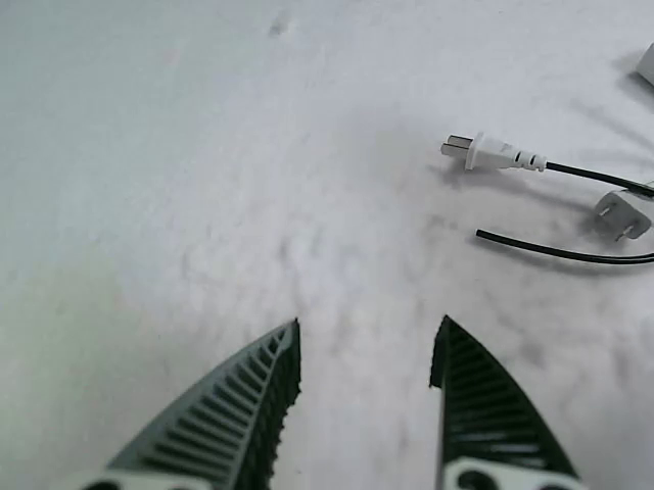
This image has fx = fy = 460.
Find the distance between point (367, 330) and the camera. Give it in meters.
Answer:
0.21 meters
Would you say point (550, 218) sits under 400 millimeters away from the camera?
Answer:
yes
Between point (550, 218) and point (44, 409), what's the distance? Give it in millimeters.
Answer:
252 millimeters
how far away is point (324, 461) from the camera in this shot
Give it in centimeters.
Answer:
18 centimeters
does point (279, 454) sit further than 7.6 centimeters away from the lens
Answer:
yes
